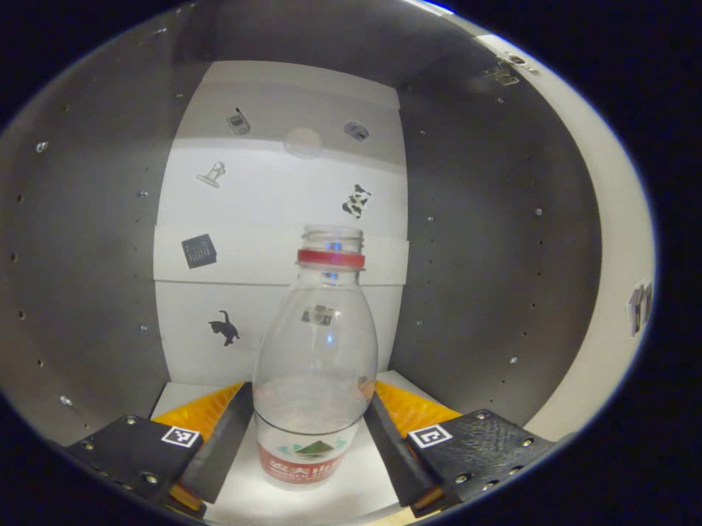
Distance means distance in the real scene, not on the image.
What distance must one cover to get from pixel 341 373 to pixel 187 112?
40.9 cm

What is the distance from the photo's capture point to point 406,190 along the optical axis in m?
0.380

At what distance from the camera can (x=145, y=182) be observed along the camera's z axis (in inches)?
6.41

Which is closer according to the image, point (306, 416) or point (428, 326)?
point (306, 416)

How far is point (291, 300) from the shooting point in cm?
9.8

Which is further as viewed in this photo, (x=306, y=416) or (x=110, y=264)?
(x=110, y=264)

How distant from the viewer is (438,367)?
0.279 m

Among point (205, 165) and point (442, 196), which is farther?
point (442, 196)

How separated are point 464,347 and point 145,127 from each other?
1.489ft

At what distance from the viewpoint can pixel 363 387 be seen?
9.6 centimetres

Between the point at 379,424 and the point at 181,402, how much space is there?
26.3 centimetres

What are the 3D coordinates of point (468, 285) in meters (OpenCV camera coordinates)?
(0.144, 0.029, 0.257)

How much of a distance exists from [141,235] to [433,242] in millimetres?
373

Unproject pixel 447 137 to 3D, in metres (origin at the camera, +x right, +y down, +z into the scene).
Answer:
(0.148, -0.200, 0.270)

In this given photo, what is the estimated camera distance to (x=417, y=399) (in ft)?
0.363

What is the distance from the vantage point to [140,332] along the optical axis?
0.164 m

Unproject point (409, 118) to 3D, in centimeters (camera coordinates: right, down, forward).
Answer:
(12.1, -29.3, 33.9)

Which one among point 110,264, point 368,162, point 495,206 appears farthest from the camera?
point 368,162

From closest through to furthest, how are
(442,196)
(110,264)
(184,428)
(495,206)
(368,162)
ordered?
1. (184,428)
2. (110,264)
3. (495,206)
4. (442,196)
5. (368,162)

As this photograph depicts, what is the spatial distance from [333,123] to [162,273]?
36.5cm

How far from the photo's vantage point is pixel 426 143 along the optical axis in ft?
1.025

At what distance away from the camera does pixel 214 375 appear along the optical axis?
25.9 centimetres

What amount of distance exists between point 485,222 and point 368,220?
17.6cm
